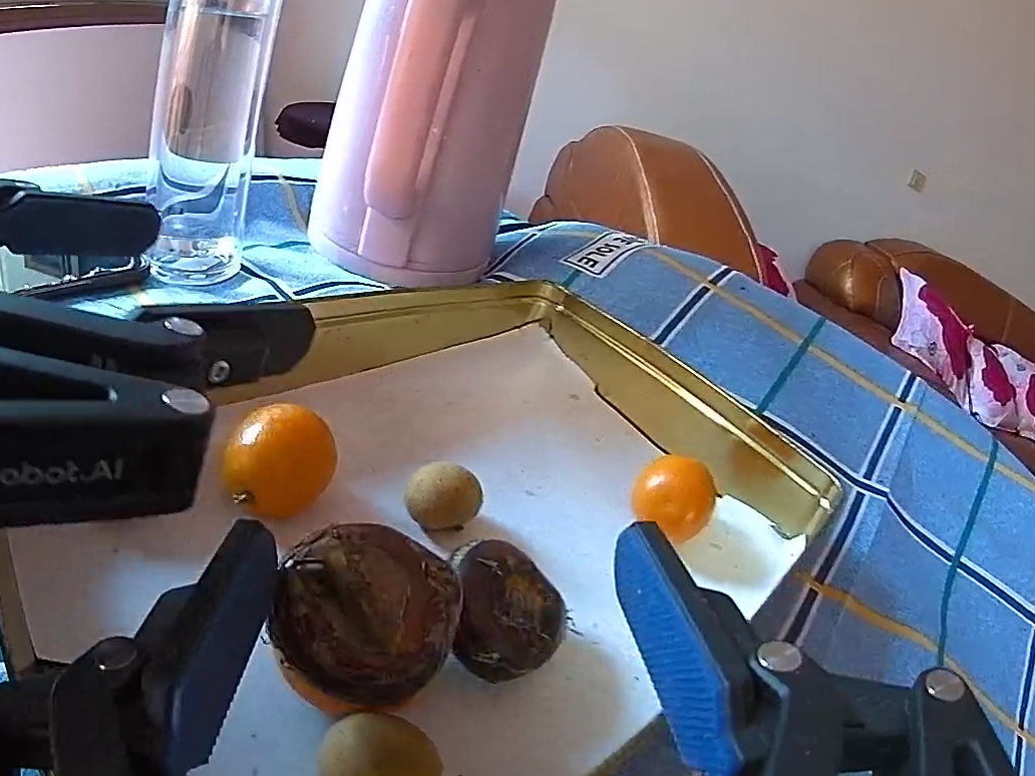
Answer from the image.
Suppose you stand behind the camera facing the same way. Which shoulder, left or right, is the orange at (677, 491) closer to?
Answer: right
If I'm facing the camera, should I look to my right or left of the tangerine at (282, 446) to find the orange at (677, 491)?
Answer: left
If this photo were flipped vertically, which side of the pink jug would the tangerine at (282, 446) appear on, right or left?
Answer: left
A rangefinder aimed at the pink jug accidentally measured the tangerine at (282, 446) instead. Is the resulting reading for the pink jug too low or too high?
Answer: too low
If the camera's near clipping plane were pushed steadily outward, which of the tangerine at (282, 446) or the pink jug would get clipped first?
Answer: the tangerine
